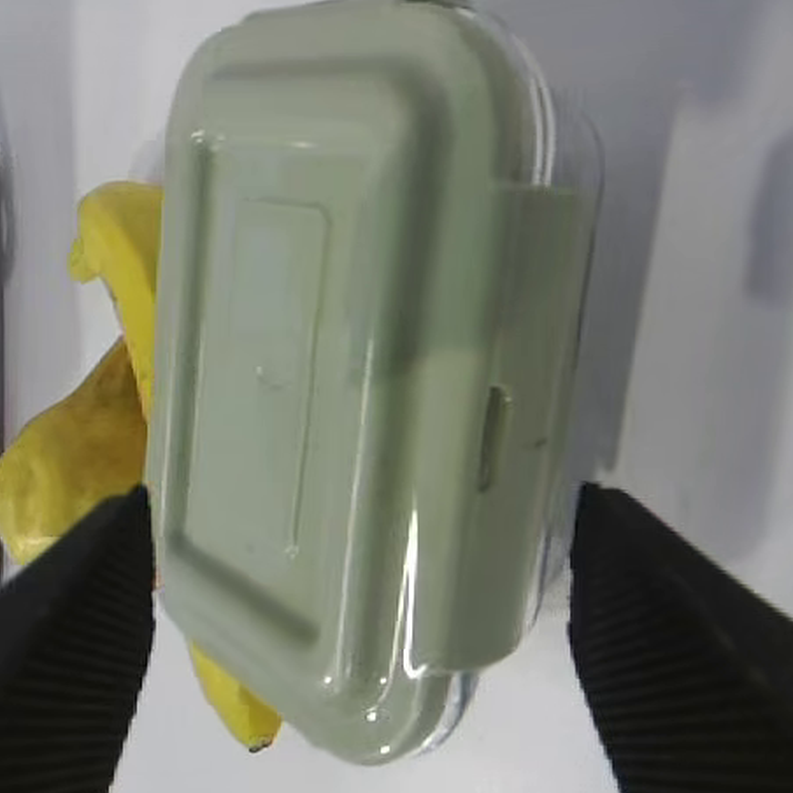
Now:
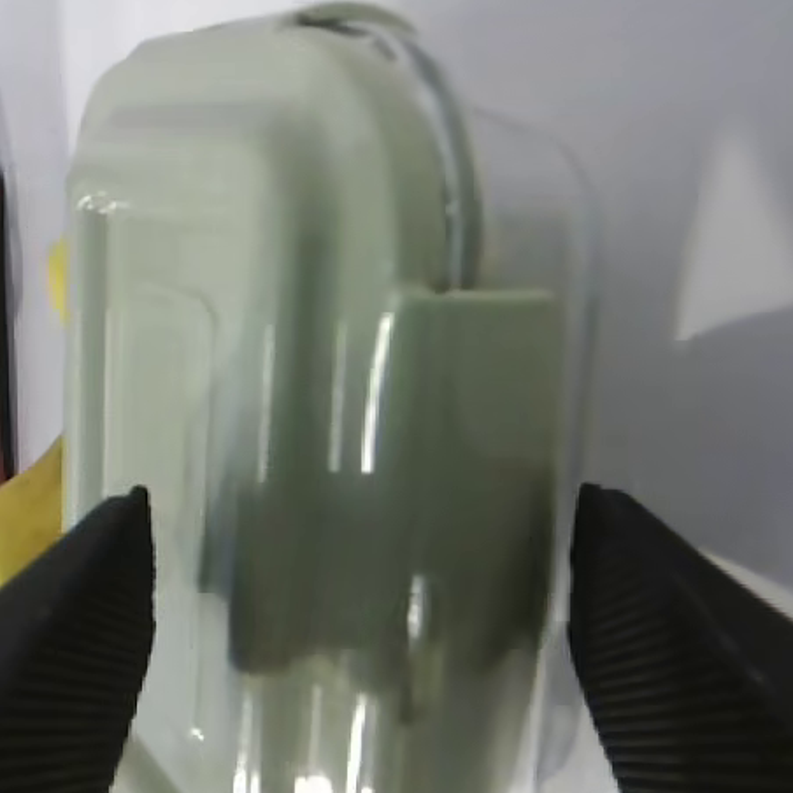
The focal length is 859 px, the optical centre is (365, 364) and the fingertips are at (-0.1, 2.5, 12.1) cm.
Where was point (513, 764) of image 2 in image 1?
[533, 557]
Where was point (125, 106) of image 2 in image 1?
[237, 63]
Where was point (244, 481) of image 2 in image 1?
[354, 339]
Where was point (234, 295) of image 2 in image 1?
[350, 203]
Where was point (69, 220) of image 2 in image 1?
[171, 156]
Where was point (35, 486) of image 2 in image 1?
[81, 408]
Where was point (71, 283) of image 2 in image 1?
[172, 208]
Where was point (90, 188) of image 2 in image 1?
[199, 127]
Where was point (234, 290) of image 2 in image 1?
[351, 199]
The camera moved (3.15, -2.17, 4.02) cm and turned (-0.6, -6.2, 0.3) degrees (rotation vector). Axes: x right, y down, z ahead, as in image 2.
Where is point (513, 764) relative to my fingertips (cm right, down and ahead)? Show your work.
Same point in image 1: (533, 557)
Lens distortion: small
Corrected for the turn = (533, 557) rotated by (0.6, 6.2, -0.3) degrees = (632, 552)
Parallax in y = 552 - 764 = -212 px
Pixels from centre = 552 - 364 = 188 px
Depth = (focal length * move down - pixels from centre * move ahead) / parallax = (859 * (-2.17) - 188 * 4.02) / (-212) = (-1864.03 - 755.76) / (-212) = -2619.79 / (-212) = 12.4 cm
Right of the camera = (x - centre x) * depth / focal length = (513 - 365) * 12.4 / 859 = 2.1 cm
Down from the camera = (y - centre y) * depth / focal length = (764 - 364) * 12.4 / 859 = 5.8 cm
From the fingertips = (right, down, depth) - fingertips = (2.1, 5.8, 12.4) - (-0.1, 2.5, 12.1) = (2.2, 3.3, 0.3) cm
Between the fingers? no
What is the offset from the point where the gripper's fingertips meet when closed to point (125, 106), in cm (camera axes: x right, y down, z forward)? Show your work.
Same point in image 1: (237, 63)
Lens distortion: small
Corrected for the turn = (237, 63) rotated by (0.6, 6.2, -0.3) degrees = (329, 56)
Parallax in x = 329 - 125 = 204 px
Pixels from centre = 329 - 365 = -36 px
Depth = (focal length * move right - pixels from centre * move ahead) / parallax = (859 * 3.15 - (-36) * 4.02) / 204 = (2705.85 - (-144.72)) / 204 = 2850.57 / 204 = 14.0 cm
Right of the camera = (x - centre x) * depth / focal length = (125 - 365) * 14.0 / 859 = -3.9 cm
Down from the camera = (y - centre y) * depth / focal length = (106 - 364) * 14.0 / 859 = -4.2 cm
From the fingertips = (right, down, depth) - fingertips = (-3.9, -4.2, 14.0) - (-0.1, 2.5, 12.1) = (-3.8, -6.7, 1.9) cm
Between the fingers? no
